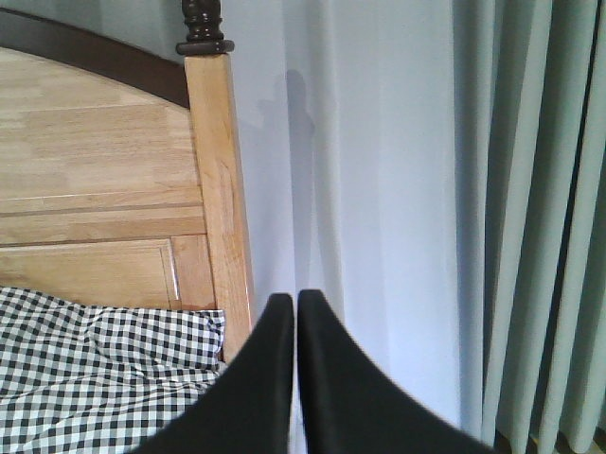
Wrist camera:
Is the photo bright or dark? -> Fairly bright, with soft light
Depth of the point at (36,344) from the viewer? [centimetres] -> around 74.7 cm
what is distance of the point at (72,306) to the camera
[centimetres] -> around 83.7 cm
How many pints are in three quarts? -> Six pints
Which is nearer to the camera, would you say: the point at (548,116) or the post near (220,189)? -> the post near (220,189)
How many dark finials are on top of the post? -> One
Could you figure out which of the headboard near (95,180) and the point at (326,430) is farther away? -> the headboard near (95,180)
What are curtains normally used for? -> They are used to cover windows, blocking light and giving privacy.
